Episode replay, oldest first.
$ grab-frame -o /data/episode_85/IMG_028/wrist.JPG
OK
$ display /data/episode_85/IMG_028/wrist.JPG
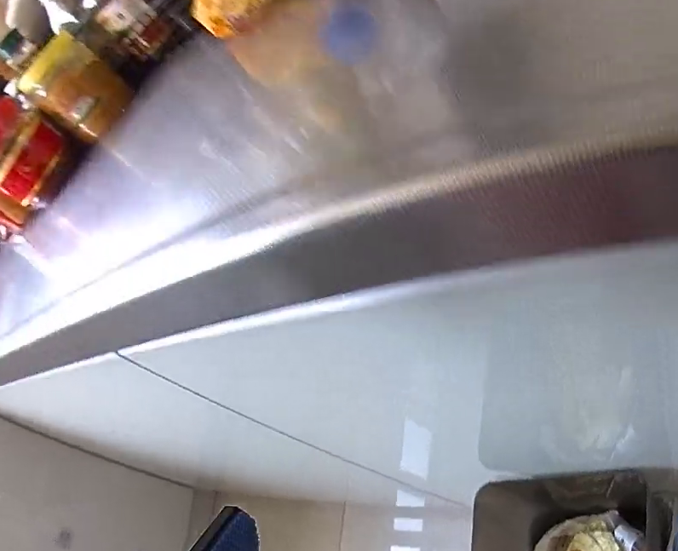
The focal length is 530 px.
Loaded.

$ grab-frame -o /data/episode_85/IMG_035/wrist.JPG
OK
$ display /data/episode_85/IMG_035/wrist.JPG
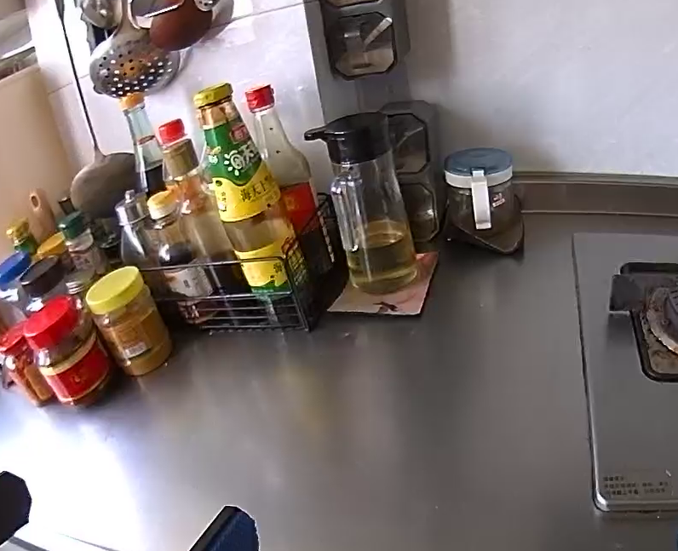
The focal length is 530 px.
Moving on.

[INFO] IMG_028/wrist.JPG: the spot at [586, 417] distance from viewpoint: 316 millimeters
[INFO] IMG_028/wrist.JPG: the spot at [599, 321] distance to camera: 203 millimeters
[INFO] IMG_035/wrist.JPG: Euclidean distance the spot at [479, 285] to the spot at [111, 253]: 484 millimeters
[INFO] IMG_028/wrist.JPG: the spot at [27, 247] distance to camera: 457 millimeters
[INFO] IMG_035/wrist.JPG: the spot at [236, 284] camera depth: 582 millimeters
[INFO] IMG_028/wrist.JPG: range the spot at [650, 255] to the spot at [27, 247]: 516 millimeters
